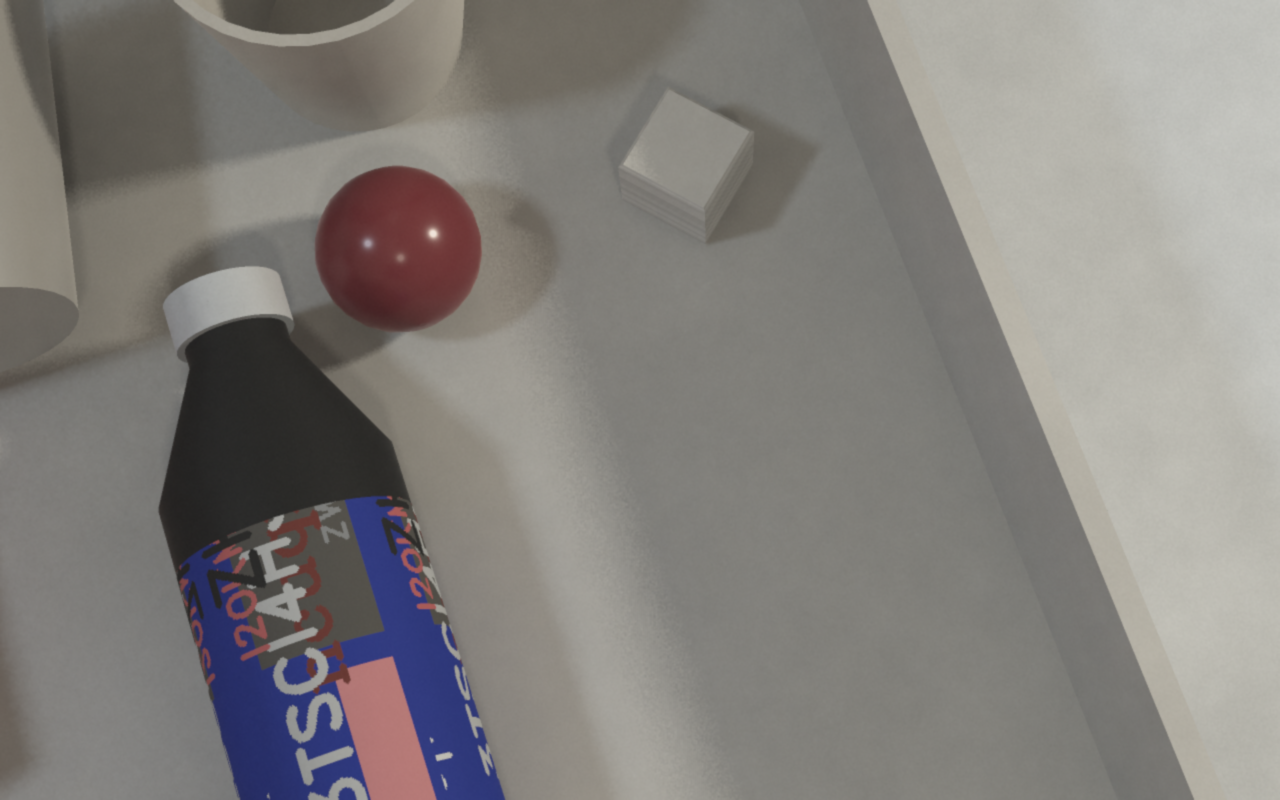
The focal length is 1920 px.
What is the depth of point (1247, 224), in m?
0.514
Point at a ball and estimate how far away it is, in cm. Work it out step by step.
Pixel: (398, 249)
Edge pixels: (324, 212), (472, 286)
Apparent span = √((472 − 324)² + (286 − 212)²) = 165 px
Physical span ≈ 4.1 cm
Distance from the camera = focal length × physical span ÷ apparent span = 1920 × 4.1 ÷ 165 = 47.7 cm
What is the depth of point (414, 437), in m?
0.505
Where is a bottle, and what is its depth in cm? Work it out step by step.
Pixel: (306, 570)
Edge pixels: (180, 592), (415, 518)
Apparent span = √((415 − 180)² + (592 − 518)²) = 246 px
Physical span ≈ 5.7 cm
Distance from the camera = focal length × physical span ÷ apparent span = 1920 × 5.7 ÷ 246 = 44.5 cm
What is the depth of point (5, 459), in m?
0.507
